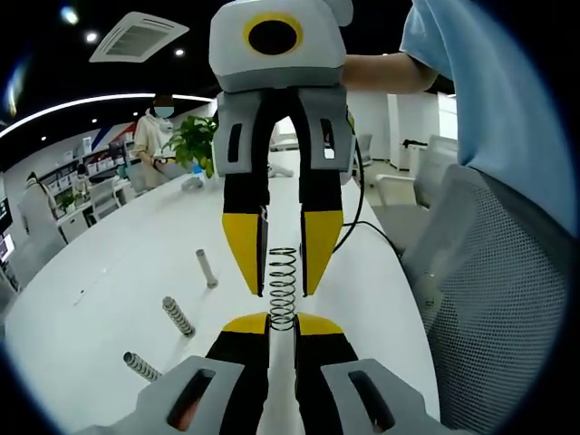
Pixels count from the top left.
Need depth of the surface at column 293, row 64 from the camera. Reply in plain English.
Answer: About 0.078 metres from the camera.
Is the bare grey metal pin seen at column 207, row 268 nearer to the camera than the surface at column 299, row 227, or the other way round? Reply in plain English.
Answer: Looks like the bare grey metal pin seen at column 207, row 268.
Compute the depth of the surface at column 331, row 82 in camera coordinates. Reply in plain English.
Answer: Approximately 0.092 metres.
